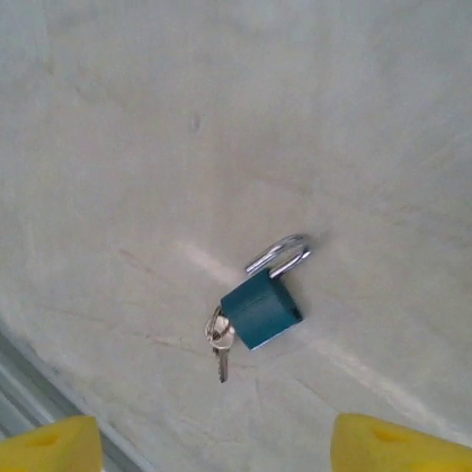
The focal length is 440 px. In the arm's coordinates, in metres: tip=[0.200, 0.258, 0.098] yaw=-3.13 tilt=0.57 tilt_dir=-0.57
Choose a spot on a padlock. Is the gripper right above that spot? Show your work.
Padlock: at (259, 309)
Going straight down, the gripper lands at: (323, 330)
Offset right in the picture ≈ -0.022 m
Offset up in the picture ≈ 0.008 m
Picture right, in the arm's axes = (cos(yaw), sin(yaw)) = (cos(-3.13), sin(-3.13)) = (-1.000, -0.012)
Picture up, in the arm's axes = (-sin(yaw), cos(yaw)) = (0.012, -1.000)
Move = offset right × picture right + offset up × picture up = -0.022 × (-1.000, -0.012) + 0.008 × (0.012, -1.000) = (0.022, -0.008) m
New position = tip + move = (0.200, 0.258) + (0.022, -0.008) = (0.222, 0.250) m
Distance to move = √(0.022² + (-0.008)²) = 0.023 m
Lined up (within 0.02 m)? 0.023 ≥ 0.02, so no
